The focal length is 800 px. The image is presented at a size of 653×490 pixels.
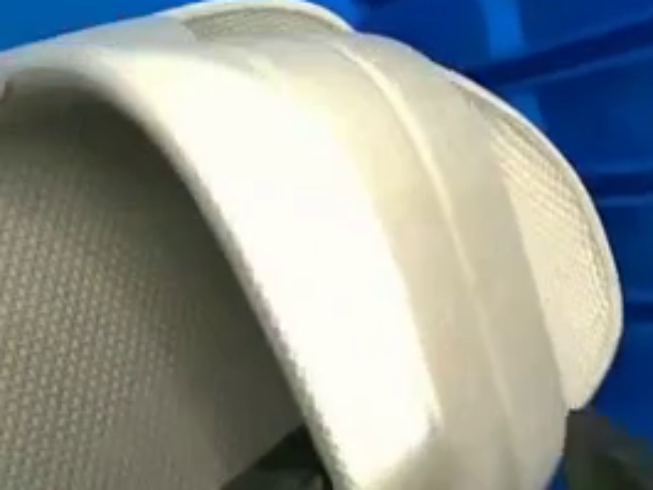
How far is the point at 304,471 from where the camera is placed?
84mm

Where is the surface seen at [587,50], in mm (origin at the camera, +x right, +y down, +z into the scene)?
(58, -43, 177)

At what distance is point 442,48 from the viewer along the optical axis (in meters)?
0.22

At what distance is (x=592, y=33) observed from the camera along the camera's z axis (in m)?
0.17

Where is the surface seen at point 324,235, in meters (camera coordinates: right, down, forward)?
(0.000, -0.001, 0.090)

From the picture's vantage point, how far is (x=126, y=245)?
0.12 metres

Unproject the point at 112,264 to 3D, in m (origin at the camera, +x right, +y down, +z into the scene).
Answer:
(-0.030, 0.003, 0.115)

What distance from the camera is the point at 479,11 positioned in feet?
0.67

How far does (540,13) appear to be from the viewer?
0.619ft

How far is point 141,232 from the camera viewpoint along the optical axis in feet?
0.38

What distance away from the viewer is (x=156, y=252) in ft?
0.38

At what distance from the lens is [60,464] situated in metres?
0.12
